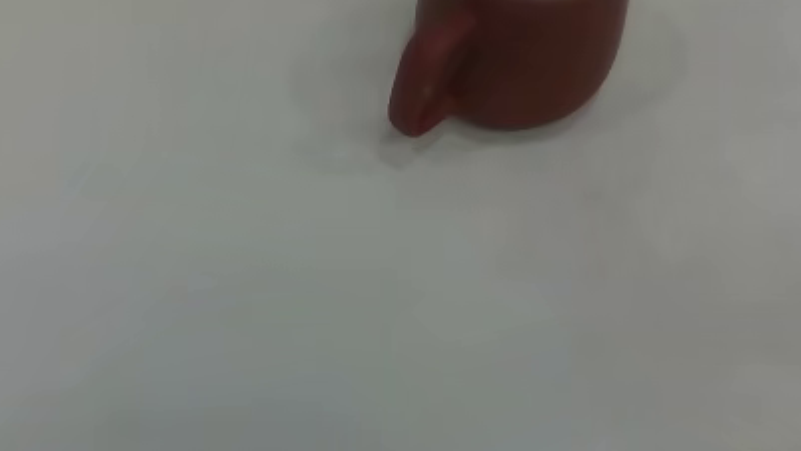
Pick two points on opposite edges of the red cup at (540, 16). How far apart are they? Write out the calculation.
Real size ≈ 9.0 cm
Endpoints: (414, 16), (626, 16)
Size in the image = 626 - 414 = 212 px
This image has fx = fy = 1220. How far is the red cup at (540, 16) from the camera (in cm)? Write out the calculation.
Distance from the camera = focal length * real size / size in the image = 1220 * 9.0 / 212 = 51.8 cm
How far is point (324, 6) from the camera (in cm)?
59.3
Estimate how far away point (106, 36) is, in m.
0.589
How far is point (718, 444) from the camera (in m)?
0.506
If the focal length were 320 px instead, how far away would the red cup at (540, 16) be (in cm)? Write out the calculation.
Distance from the camera = focal length * real size / size in the image = 320 * 9.0 / 212 = 13.6 cm
